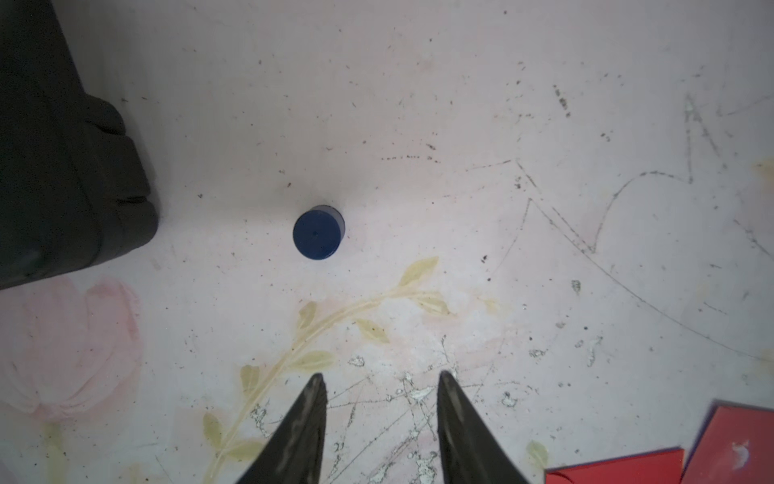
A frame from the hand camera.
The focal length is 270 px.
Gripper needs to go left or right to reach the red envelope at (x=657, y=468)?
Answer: Right.
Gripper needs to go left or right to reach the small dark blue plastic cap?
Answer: Left.
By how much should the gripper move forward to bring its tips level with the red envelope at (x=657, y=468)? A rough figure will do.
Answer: 5 cm.
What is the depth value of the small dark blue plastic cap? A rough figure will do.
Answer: 14 cm.
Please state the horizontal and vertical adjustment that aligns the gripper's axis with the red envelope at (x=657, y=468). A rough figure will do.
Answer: 21 cm right; 16 cm down.
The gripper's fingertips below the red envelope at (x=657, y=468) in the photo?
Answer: No.
